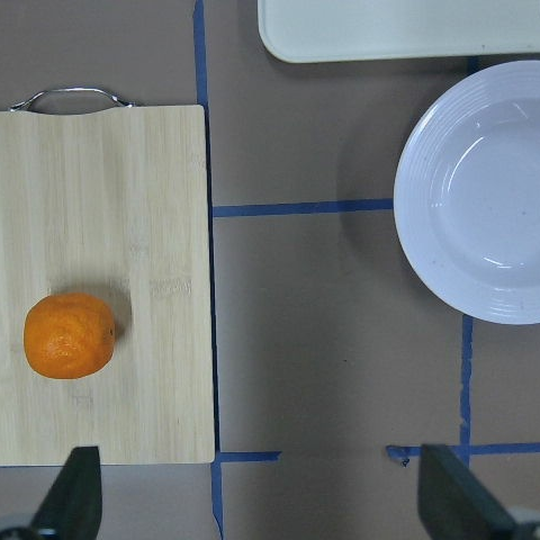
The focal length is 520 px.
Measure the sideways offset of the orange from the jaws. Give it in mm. left 131
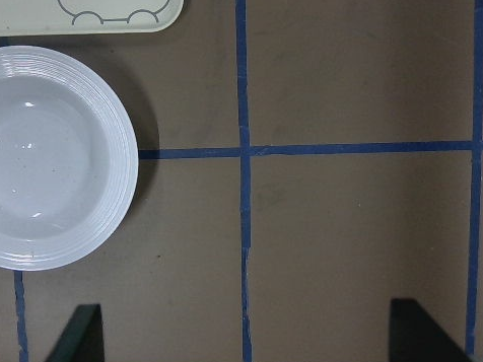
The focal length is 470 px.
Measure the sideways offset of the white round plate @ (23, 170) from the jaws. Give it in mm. left 205
